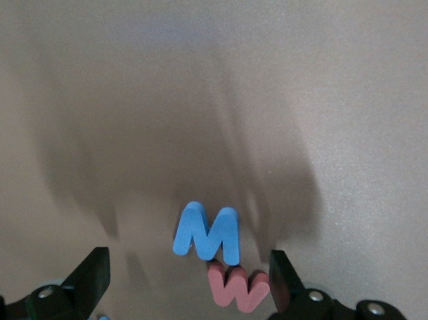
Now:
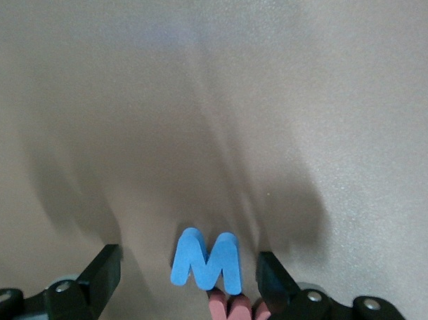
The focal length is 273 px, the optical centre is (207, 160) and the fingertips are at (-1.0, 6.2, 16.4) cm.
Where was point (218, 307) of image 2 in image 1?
[217, 276]
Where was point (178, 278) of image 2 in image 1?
[180, 249]
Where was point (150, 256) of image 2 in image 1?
[153, 228]
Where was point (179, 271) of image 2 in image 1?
[181, 241]
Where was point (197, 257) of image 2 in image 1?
[199, 229]
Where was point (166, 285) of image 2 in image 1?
[169, 255]
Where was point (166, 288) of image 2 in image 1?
[168, 258]
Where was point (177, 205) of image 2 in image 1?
[181, 181]
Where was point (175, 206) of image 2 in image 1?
[179, 182]
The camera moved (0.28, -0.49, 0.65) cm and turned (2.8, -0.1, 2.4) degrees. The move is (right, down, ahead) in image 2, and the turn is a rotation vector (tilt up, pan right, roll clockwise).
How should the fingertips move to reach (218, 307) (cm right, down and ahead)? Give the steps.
Same point in image 1: (217, 276)
Lens distortion: small
Corrected for the turn = (217, 276) rotated by (-2.8, 0.1, -2.4) degrees = (223, 292)
Parallax in y = 292 - 307 = -15 px
Pixels from centre = 292 - 160 = 132 px
Depth = (focal length · move down - pixels from centre · move ahead) / parallax = (273 · (-0.49) - 132 · 0.65) / (-15) = (-133.77 - 85.8) / (-15) = -219.57 / (-15) = 14.6 cm
Right of the camera = (x - centre x) · depth / focal length = (218 - 207) · 14.6 / 273 = 0.6 cm
Down from the camera = (y - centre y) · depth / focal length = (307 - 160) · 14.6 / 273 = 7.9 cm
Offset = (right, down, depth) - fingertips = (0.6, 7.9, 14.6) - (-1.0, 6.2, 16.4) = (1.6, 1.7, -1.8) cm
Is that point where the fingertips would close? maybe
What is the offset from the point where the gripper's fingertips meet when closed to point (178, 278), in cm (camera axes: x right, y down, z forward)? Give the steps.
Same point in image 1: (180, 249)
Lens distortion: small
Corrected for the turn = (180, 249) rotated by (-2.8, 0.1, -2.4) degrees = (184, 265)
Parallax in y = 265 - 278 = -13 px
Pixels from centre = 265 - 160 = 105 px
Depth = (focal length · move down - pixels from centre · move ahead) / parallax = (273 · (-0.49) - 105 · 0.65) / (-13) = (-133.77 - 68.25) / (-13) = -202.02 / (-13) = 15.5 cm
Right of the camera = (x - centre x) · depth / focal length = (178 - 207) · 15.5 / 273 = -1.6 cm
Down from the camera = (y - centre y) · depth / focal length = (278 - 160) · 15.5 / 273 = 6.7 cm
Offset = (right, down, depth) - fingertips = (-1.6, 6.7, 15.5) - (-1.0, 6.2, 16.4) = (-0.6, 0.5, -0.9) cm
Is that point where the fingertips would close? yes
